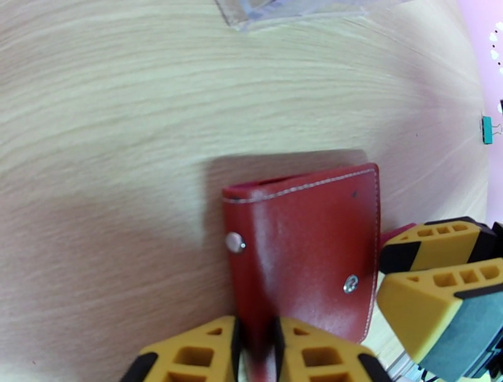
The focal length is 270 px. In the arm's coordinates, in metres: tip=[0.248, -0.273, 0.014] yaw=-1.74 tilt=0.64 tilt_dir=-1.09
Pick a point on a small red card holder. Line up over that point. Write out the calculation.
Small red card holder: at (302, 232)
Spot straight below the gripper: (259, 325)
Offset right in the image ≈ 0.013 m
Offset up in the image ≈ 0.036 m
Image right, in the arm's axes = (cos(yaw), sin(yaw)) = (cos(-1.74), sin(-1.74)) = (-0.168, -0.986)
Image up, in the arm's axes = (-sin(yaw), cos(yaw)) = (0.986, -0.168)
Move = offset right · image right + offset up · image up = 0.013 · (-0.168, -0.986) + 0.036 · (0.986, -0.168) = (0.033, -0.019) m
New position = tip + move = (0.248, -0.273) + (0.033, -0.019) = (0.281, -0.292) m
Distance to move = √(0.033² + (-0.019)²) = 0.038 m
Lined up before the move (within 0.02 m)? 0.038 ≥ 0.02, so no
